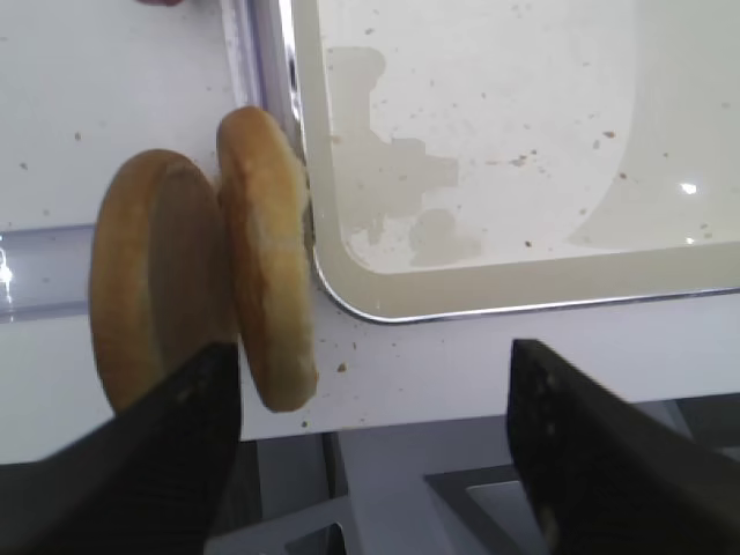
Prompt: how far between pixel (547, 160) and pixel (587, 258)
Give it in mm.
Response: About 43mm.

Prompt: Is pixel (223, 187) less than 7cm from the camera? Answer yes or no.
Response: no

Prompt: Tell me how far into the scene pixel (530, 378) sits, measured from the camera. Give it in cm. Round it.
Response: 11cm, roughly.

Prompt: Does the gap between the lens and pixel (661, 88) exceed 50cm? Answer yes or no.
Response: no

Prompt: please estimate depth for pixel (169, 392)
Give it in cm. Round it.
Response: Pixel (169, 392) sits about 9cm away.

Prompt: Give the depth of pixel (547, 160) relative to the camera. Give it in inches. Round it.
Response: The depth is 8in.

